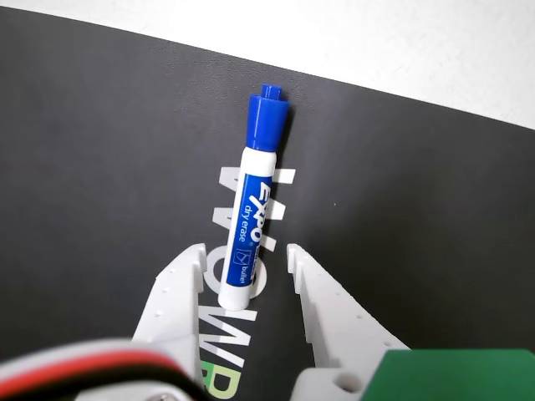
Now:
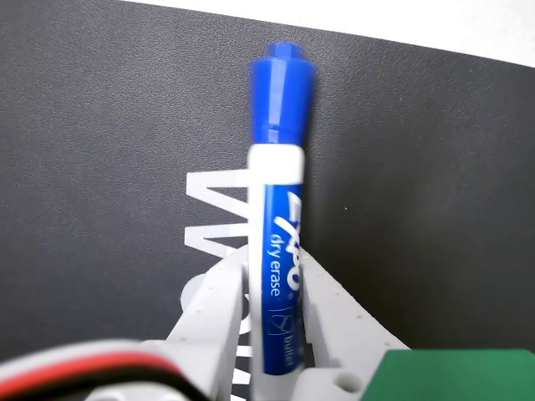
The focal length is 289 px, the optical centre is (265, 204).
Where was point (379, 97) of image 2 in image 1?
[361, 126]
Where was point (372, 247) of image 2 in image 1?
[352, 236]
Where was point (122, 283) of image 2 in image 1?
[161, 248]
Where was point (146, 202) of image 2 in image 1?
[189, 187]
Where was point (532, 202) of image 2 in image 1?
[473, 211]
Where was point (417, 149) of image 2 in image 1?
[387, 164]
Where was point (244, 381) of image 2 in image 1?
[244, 342]
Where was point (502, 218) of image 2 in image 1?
[450, 222]
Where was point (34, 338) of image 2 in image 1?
[82, 290]
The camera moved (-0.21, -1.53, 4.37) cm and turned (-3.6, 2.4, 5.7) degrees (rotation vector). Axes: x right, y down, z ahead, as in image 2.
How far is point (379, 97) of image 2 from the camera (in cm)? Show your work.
In image 1: (361, 126)
Lens distortion: small
Corrected for the turn = (361, 126) rotated by (3.6, -2.4, -5.7) degrees = (340, 99)
Parallax in x = 340 - 379 = -39 px
Pixels from centre = 340 - 265 = 75 px
Depth = (focal length * move right - pixels from centre * move ahead) / parallax = (289 * (-0.21) - 75 * 4.37) / (-39) = (-60.69 - 327.75) / (-39) = -388.44 / (-39) = 10.0 cm
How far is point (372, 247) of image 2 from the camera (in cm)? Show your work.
In image 1: (352, 236)
Lens distortion: small
Corrected for the turn = (352, 236) rotated by (3.6, -2.4, -5.7) degrees = (340, 209)
Parallax in y = 209 - 247 = -38 px
Pixels from centre = 209 - 204 = 5 px
Depth = (focal length * move down - pixels from centre * move ahead) / parallax = (289 * (-1.53) - 5 * 4.37) / (-38) = (-442.17 - 21.85) / (-38) = -464.02 / (-38) = 12.2 cm
